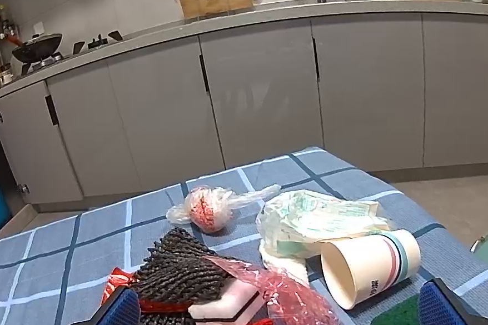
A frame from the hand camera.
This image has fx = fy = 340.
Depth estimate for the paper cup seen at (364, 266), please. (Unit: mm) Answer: 297 millimetres.
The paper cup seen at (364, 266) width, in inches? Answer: 2.2 inches.
